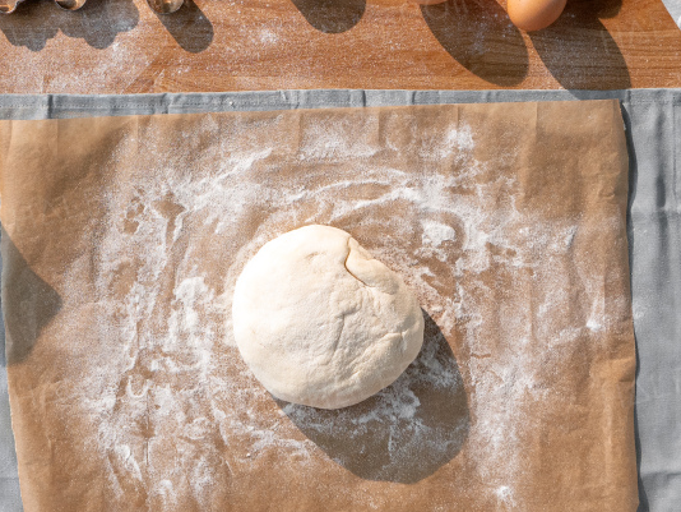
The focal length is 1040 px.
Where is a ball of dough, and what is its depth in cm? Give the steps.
Position in the image: (323, 319)
Edge pixels: (241, 273), (408, 364)
Span in the image = sqrt((408 - 241)^2 + (364 - 273)^2) = 190 px
Physical span: about 14.7 cm
Distance = focal length * physical span / span in the image = 1040 * 14.7 / 190 = 80.5 cm
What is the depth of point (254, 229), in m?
0.854
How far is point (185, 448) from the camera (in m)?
0.844
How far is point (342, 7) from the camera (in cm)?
86.2
